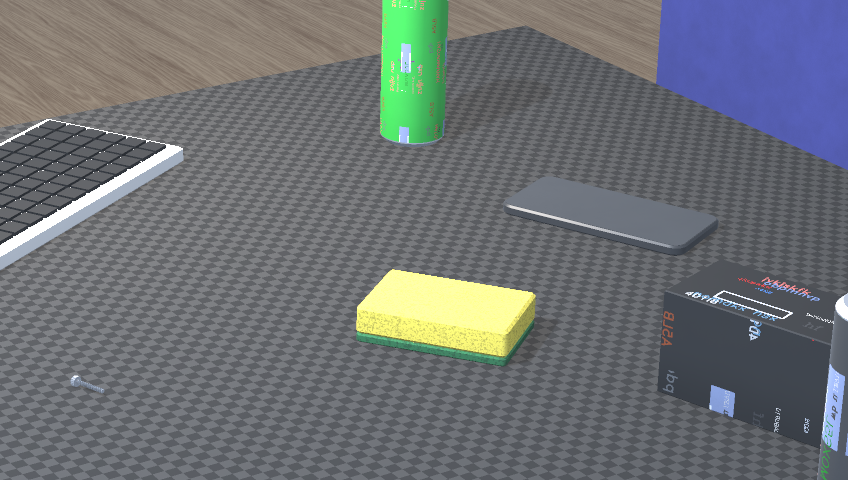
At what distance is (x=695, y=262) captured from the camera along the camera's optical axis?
1.751 metres

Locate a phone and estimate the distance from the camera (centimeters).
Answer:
(611, 215), 180.8 centimeters

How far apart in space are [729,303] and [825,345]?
2.98 inches

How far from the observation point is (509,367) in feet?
5.191

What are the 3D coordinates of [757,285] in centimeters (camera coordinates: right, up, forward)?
(21.5, -2.9, 153.8)

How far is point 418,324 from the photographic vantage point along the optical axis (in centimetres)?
159.1

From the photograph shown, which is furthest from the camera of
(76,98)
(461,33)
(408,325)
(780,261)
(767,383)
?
(461,33)

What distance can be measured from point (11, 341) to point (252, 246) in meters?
0.227

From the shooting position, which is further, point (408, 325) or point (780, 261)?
point (780, 261)

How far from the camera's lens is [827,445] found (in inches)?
54.87

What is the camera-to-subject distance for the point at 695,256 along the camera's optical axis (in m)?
1.761

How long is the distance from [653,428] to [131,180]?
20.60 inches

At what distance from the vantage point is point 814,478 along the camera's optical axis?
1.453 meters

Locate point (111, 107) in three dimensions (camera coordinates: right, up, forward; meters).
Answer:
(-0.264, 0.112, 2.019)

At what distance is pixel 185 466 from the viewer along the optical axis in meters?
1.445

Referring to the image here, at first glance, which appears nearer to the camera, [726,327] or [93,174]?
[726,327]

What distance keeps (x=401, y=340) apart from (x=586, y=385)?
13.1 centimetres

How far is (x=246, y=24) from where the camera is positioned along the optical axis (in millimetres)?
4707
